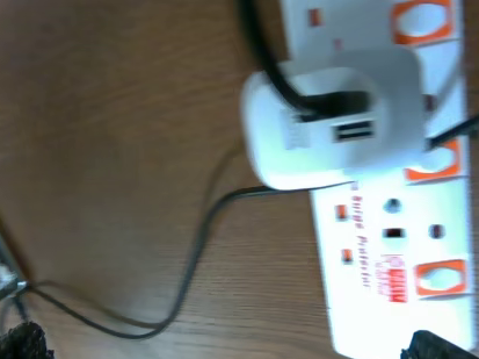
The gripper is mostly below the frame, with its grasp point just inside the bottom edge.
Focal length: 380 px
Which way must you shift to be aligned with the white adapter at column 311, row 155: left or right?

Right.

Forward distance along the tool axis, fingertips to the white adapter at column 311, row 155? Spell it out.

Seven centimetres.

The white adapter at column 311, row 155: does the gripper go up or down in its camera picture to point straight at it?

Up.

